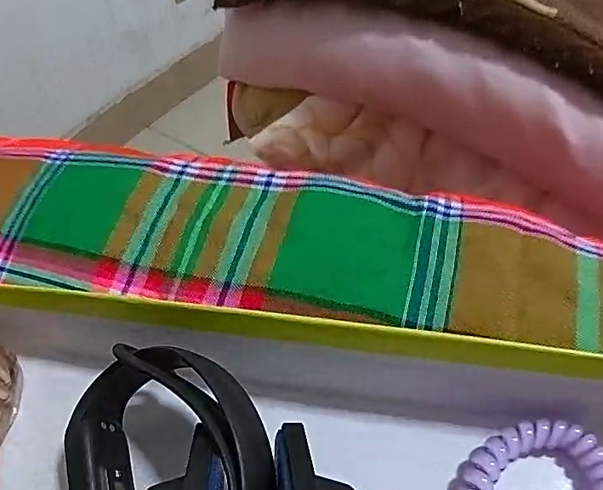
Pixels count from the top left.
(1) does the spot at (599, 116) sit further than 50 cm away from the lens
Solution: no
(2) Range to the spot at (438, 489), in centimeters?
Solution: The spot at (438, 489) sits about 12.5 cm away.
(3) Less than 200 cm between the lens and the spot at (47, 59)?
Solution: yes
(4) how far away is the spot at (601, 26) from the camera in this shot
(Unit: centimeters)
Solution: It's 27.1 cm away.
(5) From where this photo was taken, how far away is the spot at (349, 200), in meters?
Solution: I'd say 0.186 m.
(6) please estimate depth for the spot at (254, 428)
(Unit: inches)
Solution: 4.3 in from the camera.
